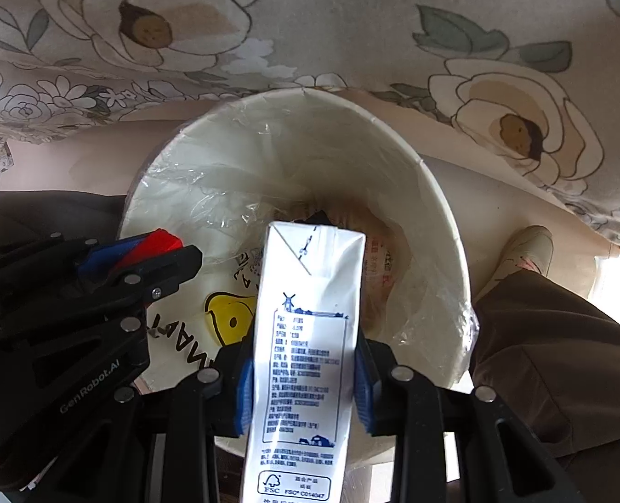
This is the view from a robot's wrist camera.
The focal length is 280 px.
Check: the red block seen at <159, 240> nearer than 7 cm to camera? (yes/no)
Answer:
no
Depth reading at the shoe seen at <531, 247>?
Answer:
32.2 cm
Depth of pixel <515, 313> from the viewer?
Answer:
23.3 cm
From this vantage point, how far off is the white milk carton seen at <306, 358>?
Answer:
9.3 cm
